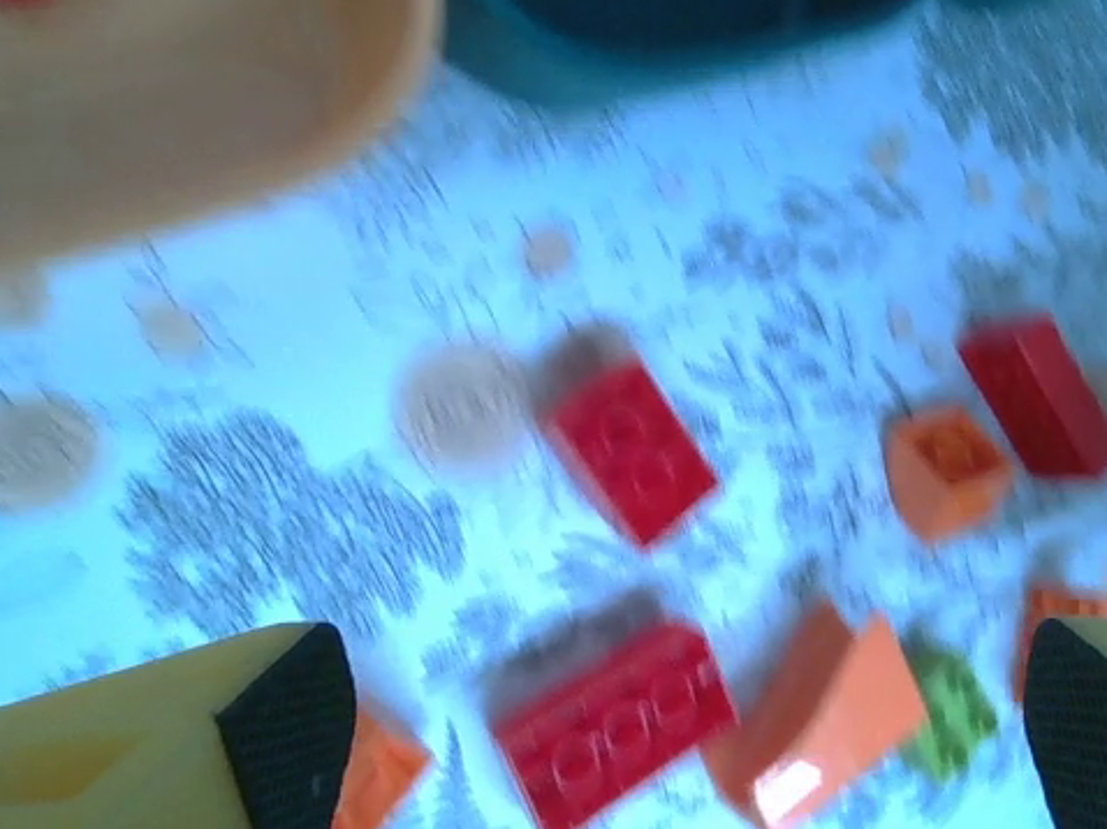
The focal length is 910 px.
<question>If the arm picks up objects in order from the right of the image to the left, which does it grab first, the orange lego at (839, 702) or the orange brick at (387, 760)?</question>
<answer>the orange lego</answer>
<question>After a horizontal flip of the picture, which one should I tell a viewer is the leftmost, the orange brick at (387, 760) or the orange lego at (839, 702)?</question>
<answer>the orange lego</answer>
